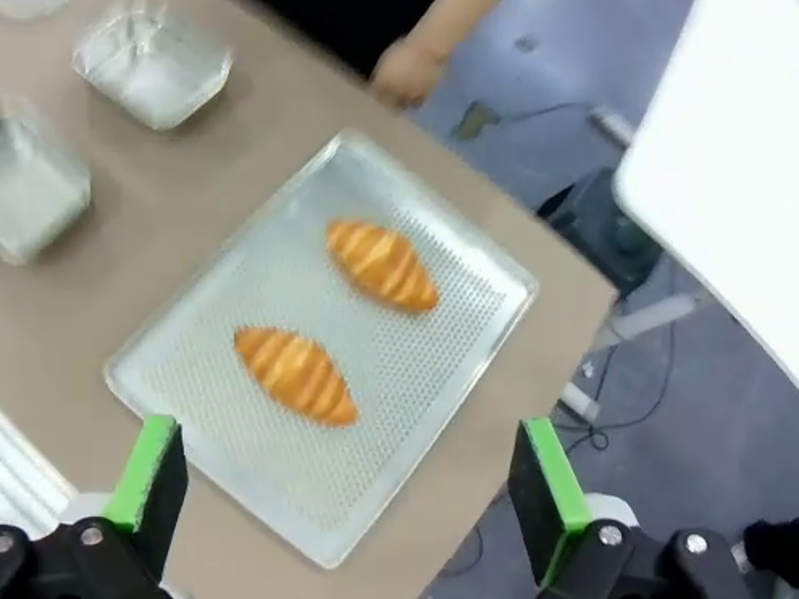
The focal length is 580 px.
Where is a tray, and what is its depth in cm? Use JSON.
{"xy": [454, 346], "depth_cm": 64.7}
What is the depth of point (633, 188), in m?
0.790
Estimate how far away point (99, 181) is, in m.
0.637
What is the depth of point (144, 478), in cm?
10.5
